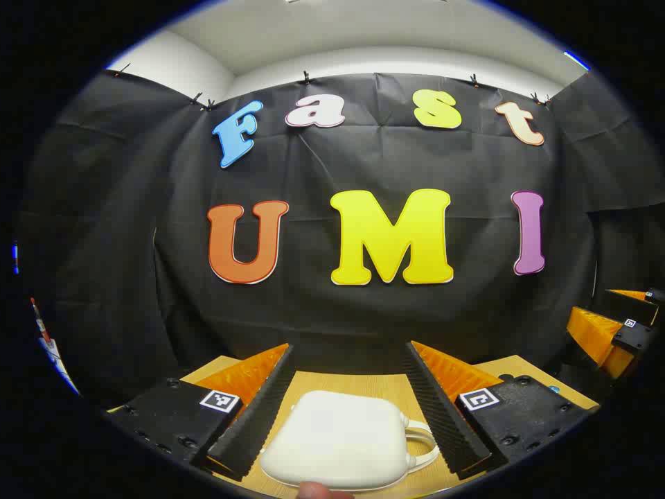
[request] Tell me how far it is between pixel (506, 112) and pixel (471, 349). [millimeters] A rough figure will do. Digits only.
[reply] 1020
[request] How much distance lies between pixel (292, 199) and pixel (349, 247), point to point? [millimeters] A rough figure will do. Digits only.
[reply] 236
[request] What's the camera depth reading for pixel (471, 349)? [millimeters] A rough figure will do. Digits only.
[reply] 510
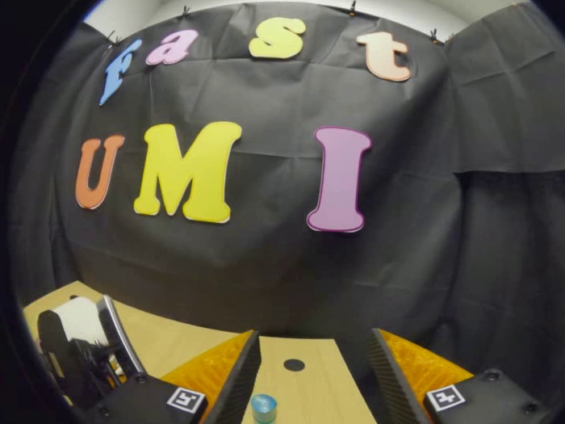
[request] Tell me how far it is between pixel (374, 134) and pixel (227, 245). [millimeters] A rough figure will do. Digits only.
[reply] 568
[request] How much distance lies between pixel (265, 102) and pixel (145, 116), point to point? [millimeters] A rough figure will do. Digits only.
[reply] 406
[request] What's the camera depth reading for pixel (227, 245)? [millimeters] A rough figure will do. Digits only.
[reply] 740
